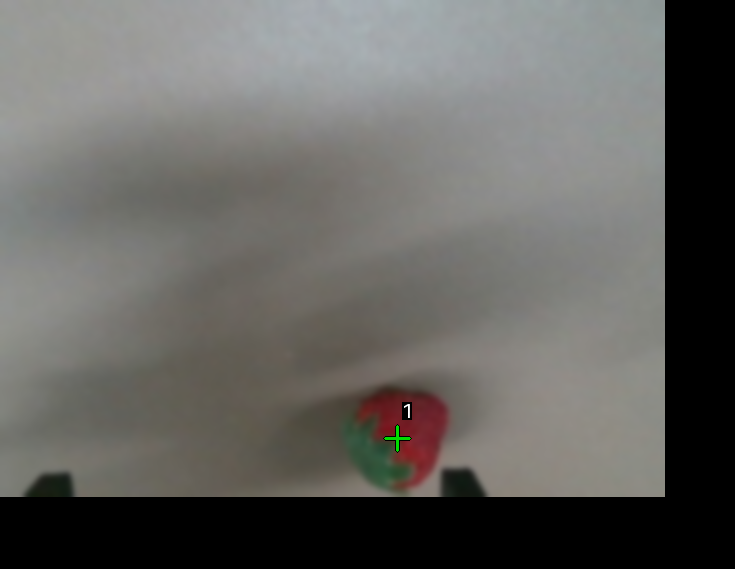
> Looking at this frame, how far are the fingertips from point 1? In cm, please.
5.2 centimeters
